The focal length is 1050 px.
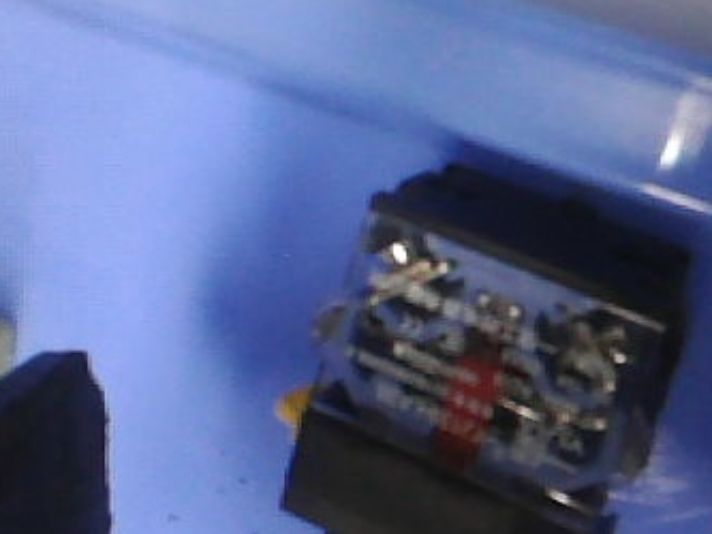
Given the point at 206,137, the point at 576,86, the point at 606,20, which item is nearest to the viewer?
the point at 576,86

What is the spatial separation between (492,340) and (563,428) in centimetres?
1.1

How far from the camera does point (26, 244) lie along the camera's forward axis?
16.7 centimetres

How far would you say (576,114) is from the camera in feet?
0.33

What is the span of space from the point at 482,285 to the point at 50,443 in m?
0.04

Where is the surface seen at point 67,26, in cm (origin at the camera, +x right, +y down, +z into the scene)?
(-4.2, -3.5, 15.4)

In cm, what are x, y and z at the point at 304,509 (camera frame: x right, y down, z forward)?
(-0.6, 2.7, 12.1)

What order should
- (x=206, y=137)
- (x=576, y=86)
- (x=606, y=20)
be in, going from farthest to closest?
(x=206, y=137) > (x=606, y=20) > (x=576, y=86)

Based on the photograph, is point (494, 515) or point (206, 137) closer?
point (494, 515)

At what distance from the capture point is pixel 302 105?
142 millimetres

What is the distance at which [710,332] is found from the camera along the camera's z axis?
128 mm

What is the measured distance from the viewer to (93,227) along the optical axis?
0.16 m

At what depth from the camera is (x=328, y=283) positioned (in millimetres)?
147

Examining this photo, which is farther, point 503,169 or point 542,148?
point 503,169

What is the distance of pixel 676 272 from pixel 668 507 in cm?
3.6

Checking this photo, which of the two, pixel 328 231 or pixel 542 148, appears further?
pixel 328 231

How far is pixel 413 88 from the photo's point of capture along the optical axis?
4.22 inches

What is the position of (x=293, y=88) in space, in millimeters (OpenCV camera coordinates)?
(-8, -24, 141)

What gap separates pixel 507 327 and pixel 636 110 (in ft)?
0.09

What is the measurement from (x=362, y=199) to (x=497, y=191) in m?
0.02

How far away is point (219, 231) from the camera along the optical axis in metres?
0.15

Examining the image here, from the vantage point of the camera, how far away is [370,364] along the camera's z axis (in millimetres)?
115
